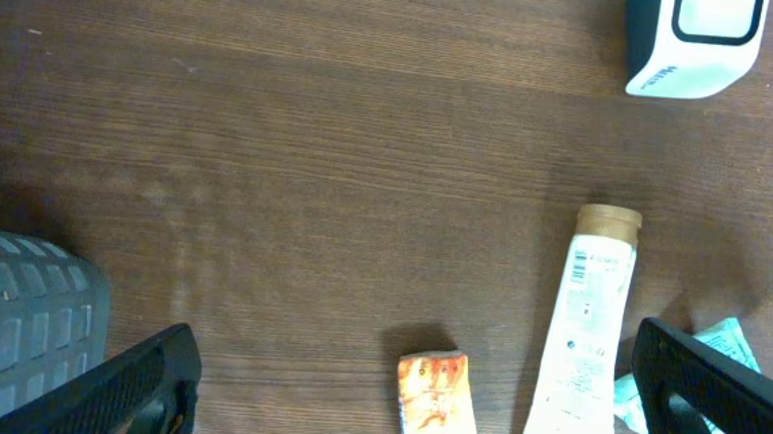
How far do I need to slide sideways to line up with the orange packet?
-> 1.4 cm to the right.
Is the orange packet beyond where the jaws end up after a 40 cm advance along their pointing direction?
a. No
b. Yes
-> a.
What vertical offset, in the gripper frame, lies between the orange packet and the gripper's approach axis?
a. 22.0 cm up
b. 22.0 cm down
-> b.
